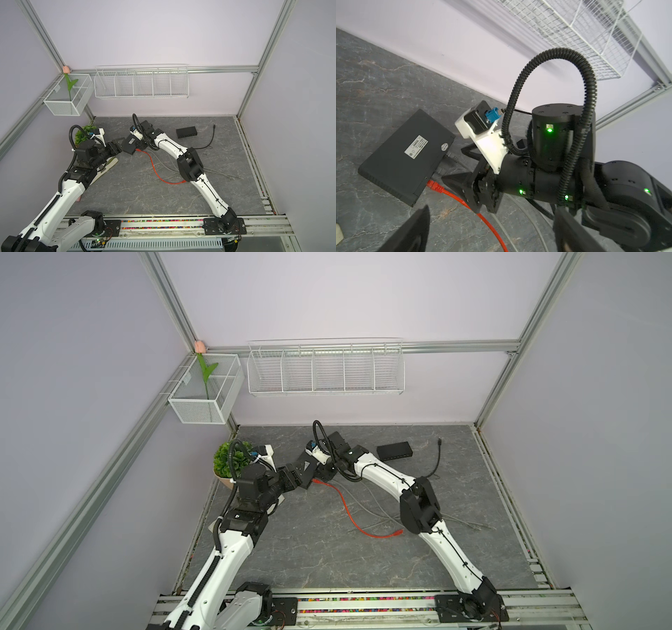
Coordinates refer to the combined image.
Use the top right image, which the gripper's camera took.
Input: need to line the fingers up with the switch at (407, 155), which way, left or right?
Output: Left
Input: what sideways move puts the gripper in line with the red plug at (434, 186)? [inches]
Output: Left: 3.9 inches
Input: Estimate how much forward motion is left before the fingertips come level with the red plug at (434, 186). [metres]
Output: 0.174 metres
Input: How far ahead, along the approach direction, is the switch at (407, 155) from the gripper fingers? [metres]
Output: 0.193 metres
